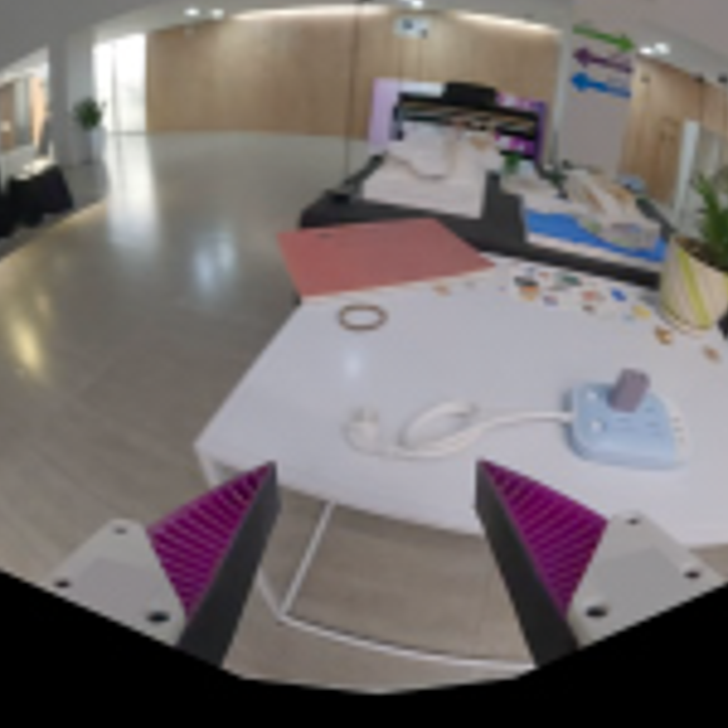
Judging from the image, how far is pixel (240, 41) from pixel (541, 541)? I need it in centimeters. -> approx. 693.3 centimeters
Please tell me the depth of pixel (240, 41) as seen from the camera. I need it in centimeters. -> approx. 474.9 centimeters
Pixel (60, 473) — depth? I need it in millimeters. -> approx. 1228 millimeters
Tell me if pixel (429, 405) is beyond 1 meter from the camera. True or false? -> false
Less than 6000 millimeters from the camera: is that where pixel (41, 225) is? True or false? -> true
